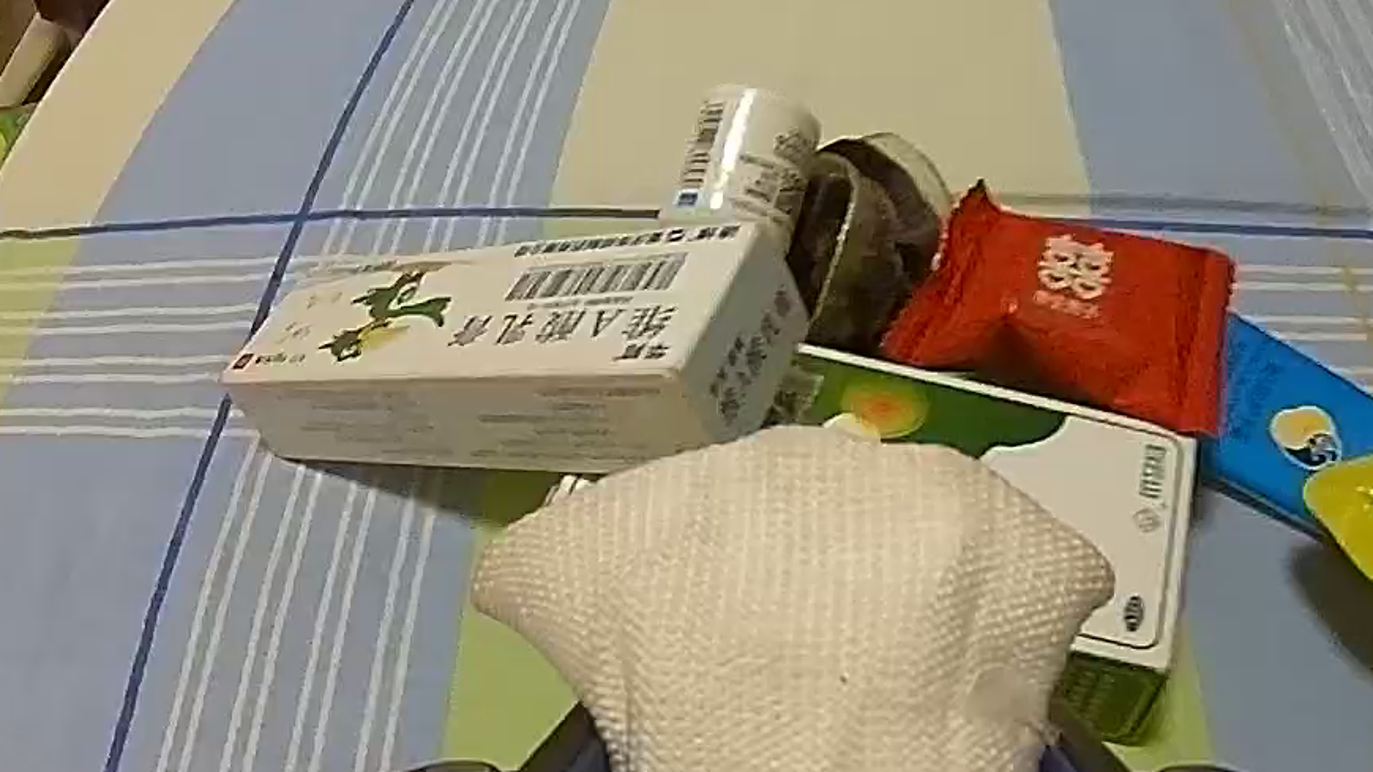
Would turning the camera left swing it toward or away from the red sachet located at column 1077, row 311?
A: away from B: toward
A
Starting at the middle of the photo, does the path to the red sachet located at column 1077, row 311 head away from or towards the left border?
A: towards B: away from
B
